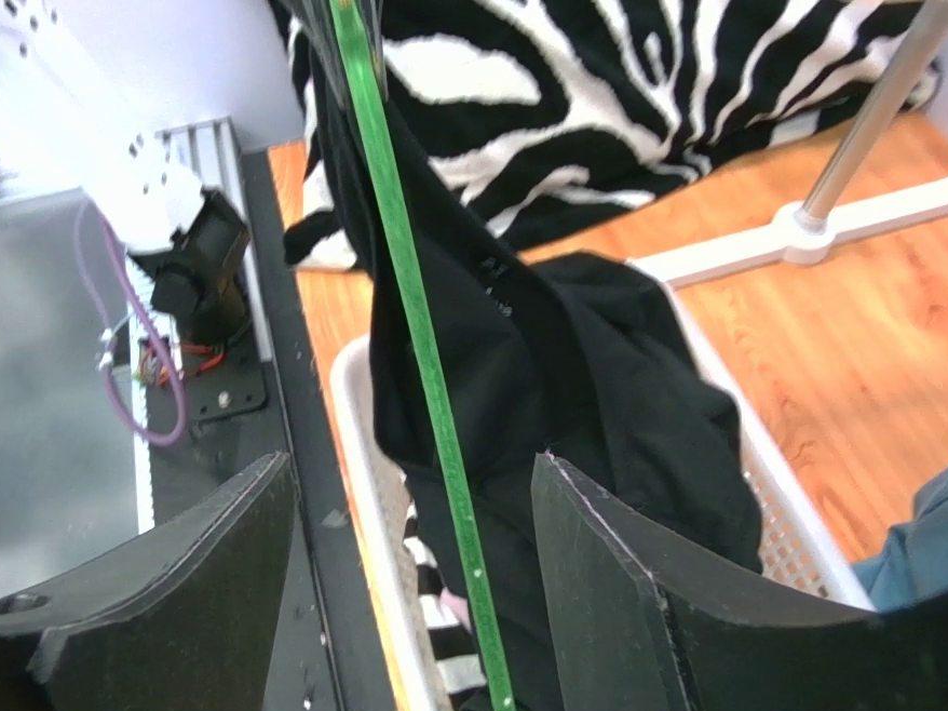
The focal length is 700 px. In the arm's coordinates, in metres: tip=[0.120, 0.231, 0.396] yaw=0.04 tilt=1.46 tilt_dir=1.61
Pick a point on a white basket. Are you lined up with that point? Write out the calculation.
White basket: at (800, 554)
Where the gripper would land, going straight down: (437, 697)
Error right in the picture ~ 0.225 m
Error up in the picture ~ 0.080 m
Picture right, in the arm's axes = (cos(yaw), sin(yaw)) = (cos(0.04), sin(0.04)) = (0.999, 0.040)
Picture up, in the arm's axes = (-sin(yaw), cos(yaw)) = (-0.040, 0.999)
Move = error right * picture right + error up * picture up = 0.225 * (0.999, 0.040) + 0.080 * (-0.040, 0.999) = (0.222, 0.089) m
New position = tip + move = (0.120, 0.231) + (0.222, 0.089) = (0.342, 0.320) m
Length of the move = sqrt(0.222**2 + 0.089**2) = 0.239 m
Lined up (within 0.02 m)? 0.239 >= 0.02, so no
